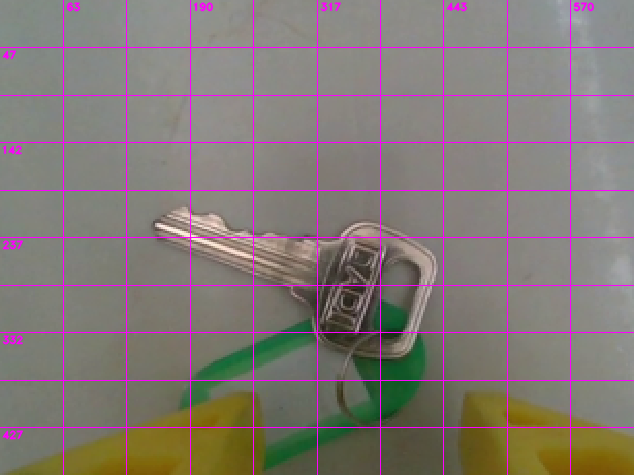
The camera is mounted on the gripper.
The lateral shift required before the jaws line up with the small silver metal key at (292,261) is 1.3 centimeters to the left.
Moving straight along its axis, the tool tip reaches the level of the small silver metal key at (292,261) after 2.0 centimeters.
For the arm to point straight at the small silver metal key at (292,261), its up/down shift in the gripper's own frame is 2.0 centimeters up.
